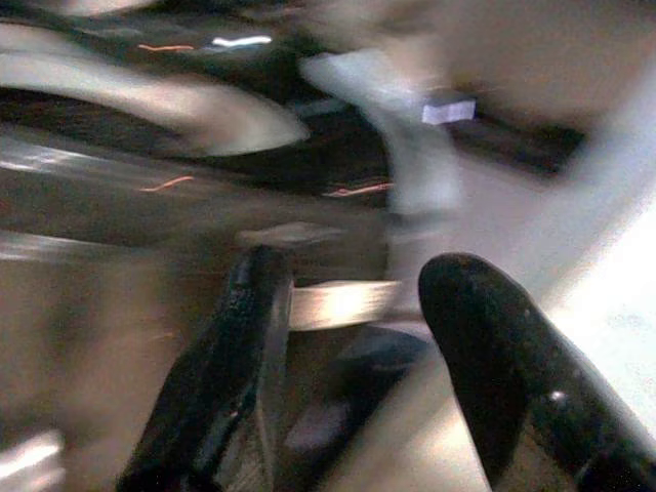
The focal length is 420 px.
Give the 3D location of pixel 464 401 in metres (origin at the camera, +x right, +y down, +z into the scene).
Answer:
(0.027, 0.031, 0.078)

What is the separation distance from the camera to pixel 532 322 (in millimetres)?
67

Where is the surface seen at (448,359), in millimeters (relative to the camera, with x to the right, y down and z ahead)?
(26, 25, 86)

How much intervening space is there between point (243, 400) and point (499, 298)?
46 mm

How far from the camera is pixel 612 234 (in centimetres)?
22.0

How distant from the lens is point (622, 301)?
0.212 meters

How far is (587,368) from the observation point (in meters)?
0.061

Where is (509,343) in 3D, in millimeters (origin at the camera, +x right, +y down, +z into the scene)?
(29, 17, 65)

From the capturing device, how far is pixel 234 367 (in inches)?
2.40

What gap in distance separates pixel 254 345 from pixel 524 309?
46 mm

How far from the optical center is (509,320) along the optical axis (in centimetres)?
6.7

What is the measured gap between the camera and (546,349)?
0.205 ft

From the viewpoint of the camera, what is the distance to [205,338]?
0.213 ft

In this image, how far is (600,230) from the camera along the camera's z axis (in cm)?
22.5
